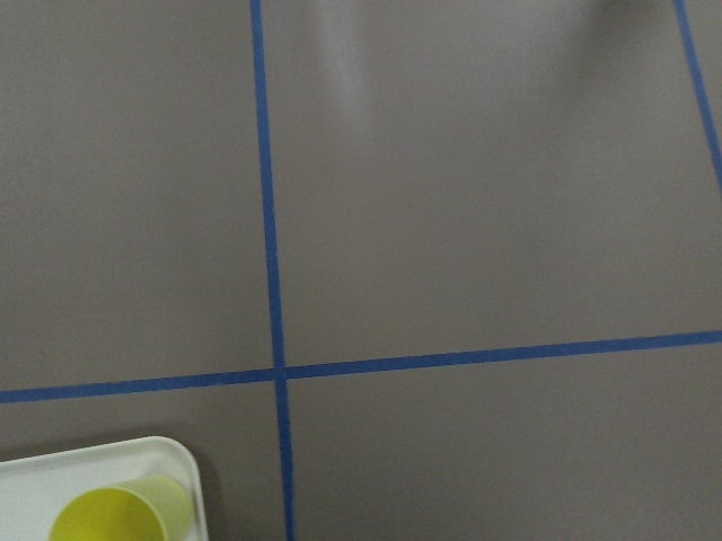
Operator: Could you tell me how far apart pixel column 174, row 304 and pixel column 574, row 294 really are? Tell me briefly.
Robot: approx 33.4 cm
Operator: How long would a straight line from pixel column 80, row 268 to pixel column 160, row 100 be? Tell me briefly.
Robot: Roughly 16.4 cm in a straight line.
Operator: i need the depth for pixel column 160, row 100
Answer in a sentence.
Robot: I'd say 47.0 cm.
Operator: What depth would a depth sensor at the camera report for pixel column 574, row 294? Tell me briefly.
Robot: Close to 43.8 cm.
Operator: Can you tell how far pixel column 80, row 268 is from the camera? Tell me briefly.
Robot: About 44.3 cm.
Operator: How much distance separates the camera from pixel column 343, row 221? Tell me briefly.
Robot: Around 45.0 cm.
